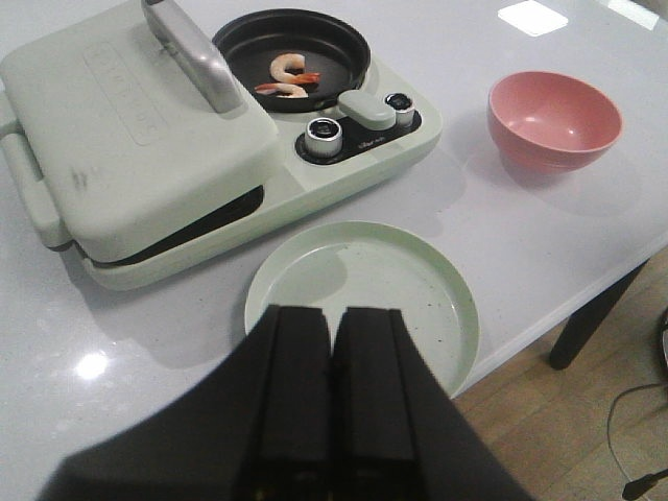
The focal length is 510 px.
Query: Please work out how wide the pink bowl is. I need it in mm. No need to be exact. Leave out the unit.
Result: 131
Query: Checking: how far is the pink bowl from my camera right now (mm)? No need to be exact. Leave out the unit.
Result: 572
